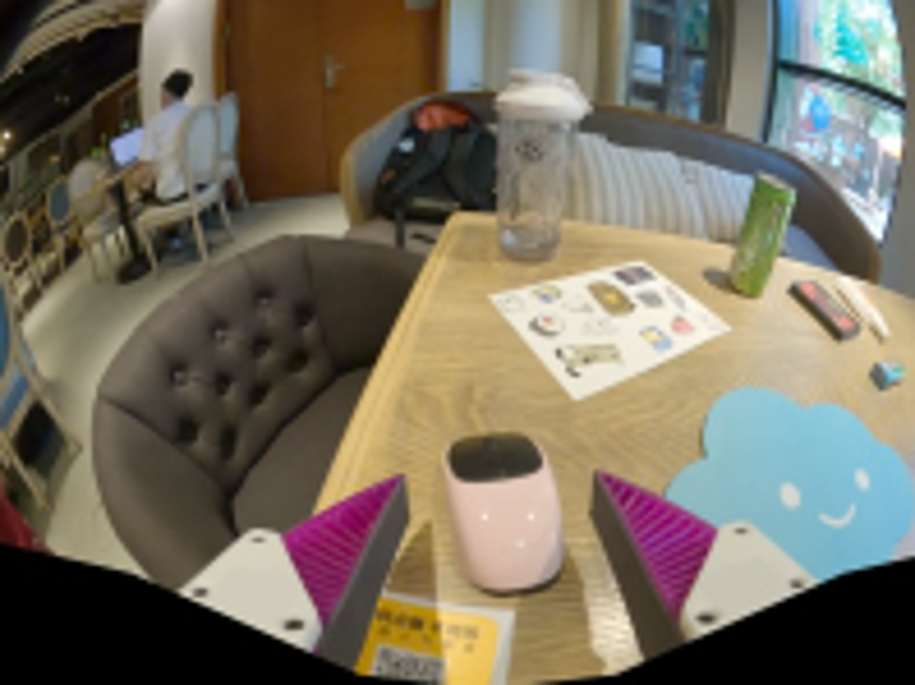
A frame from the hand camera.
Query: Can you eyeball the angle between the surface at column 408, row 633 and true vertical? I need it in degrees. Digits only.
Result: 89
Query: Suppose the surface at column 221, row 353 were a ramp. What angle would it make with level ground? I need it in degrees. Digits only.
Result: 69
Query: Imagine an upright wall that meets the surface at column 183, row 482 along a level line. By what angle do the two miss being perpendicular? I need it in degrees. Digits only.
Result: 69
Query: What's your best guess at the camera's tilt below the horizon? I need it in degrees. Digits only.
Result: 40
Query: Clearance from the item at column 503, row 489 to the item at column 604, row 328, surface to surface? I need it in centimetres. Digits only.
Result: 7.8
